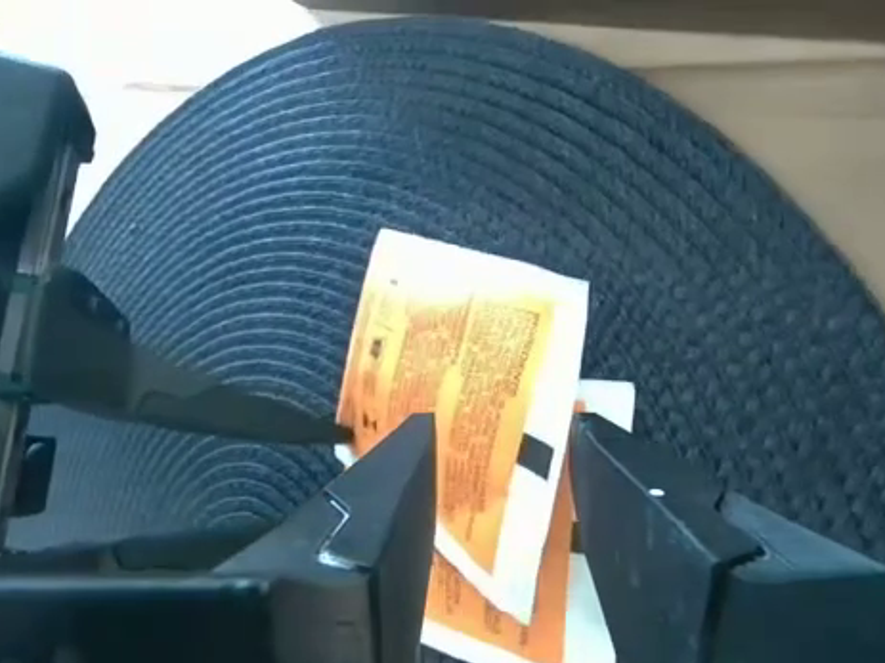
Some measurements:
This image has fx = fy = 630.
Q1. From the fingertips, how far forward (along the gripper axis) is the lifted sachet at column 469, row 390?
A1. Approx. 3.2 cm.

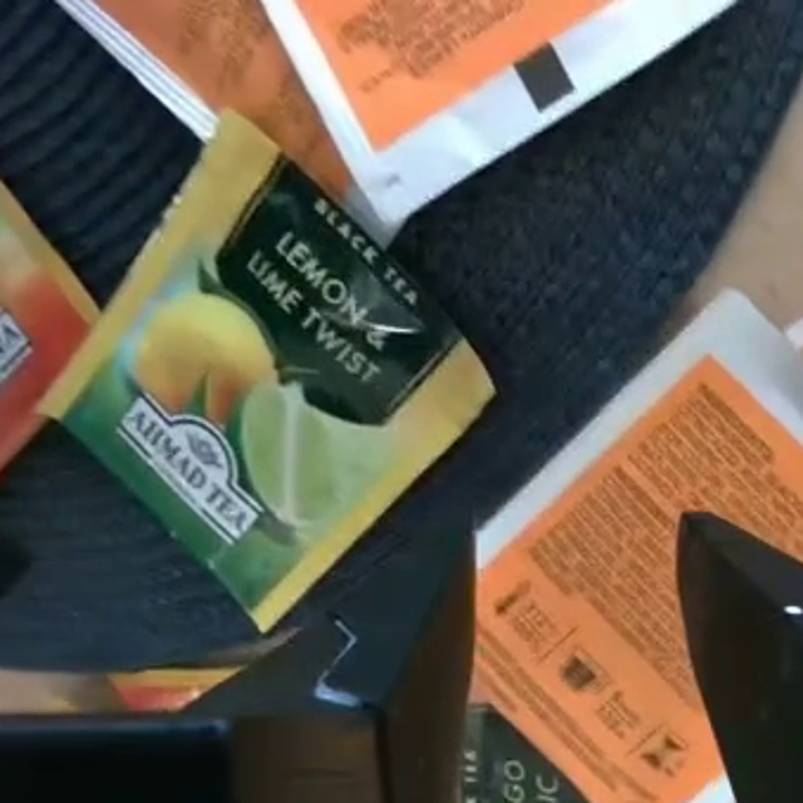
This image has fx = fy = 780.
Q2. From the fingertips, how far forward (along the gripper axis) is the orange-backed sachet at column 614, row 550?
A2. Approx. 2.1 cm.

